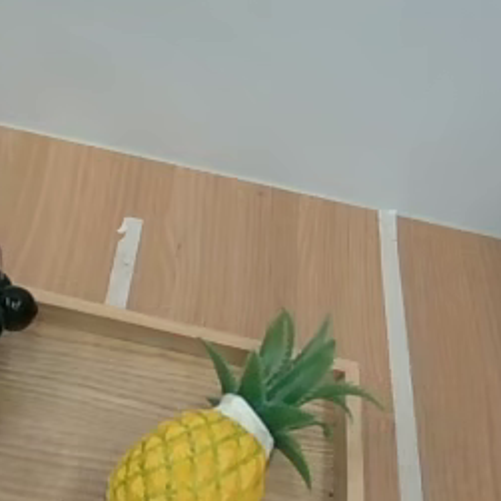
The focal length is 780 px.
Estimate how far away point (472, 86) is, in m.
0.441
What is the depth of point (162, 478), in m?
0.302
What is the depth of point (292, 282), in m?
0.467
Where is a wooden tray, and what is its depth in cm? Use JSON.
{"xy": [68, 388], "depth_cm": 38.5}
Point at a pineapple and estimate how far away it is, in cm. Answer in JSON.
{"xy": [188, 486], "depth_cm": 30.0}
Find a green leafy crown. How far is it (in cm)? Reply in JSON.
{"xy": [276, 382], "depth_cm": 34.2}
